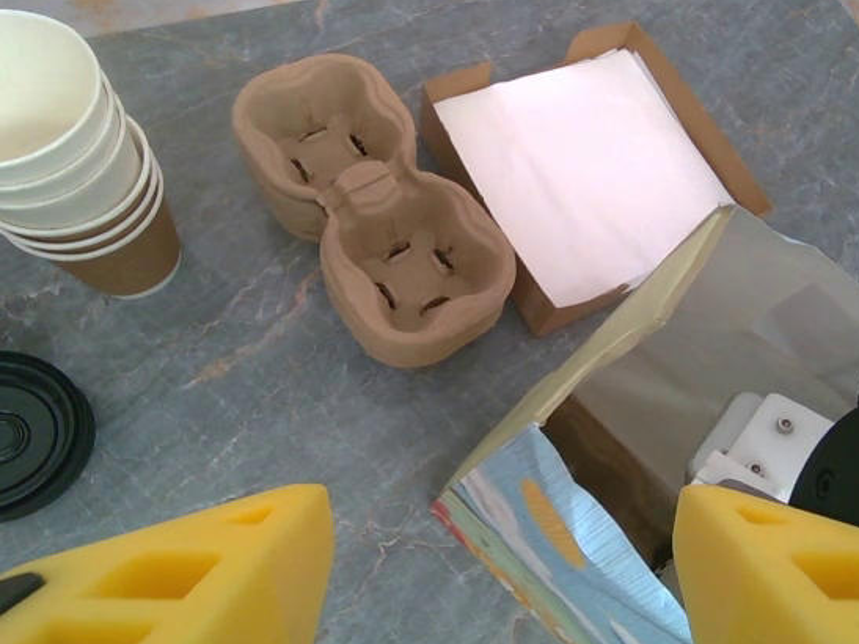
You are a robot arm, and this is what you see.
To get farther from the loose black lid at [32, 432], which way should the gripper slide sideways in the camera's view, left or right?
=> right
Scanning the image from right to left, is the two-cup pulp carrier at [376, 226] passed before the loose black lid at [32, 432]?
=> yes
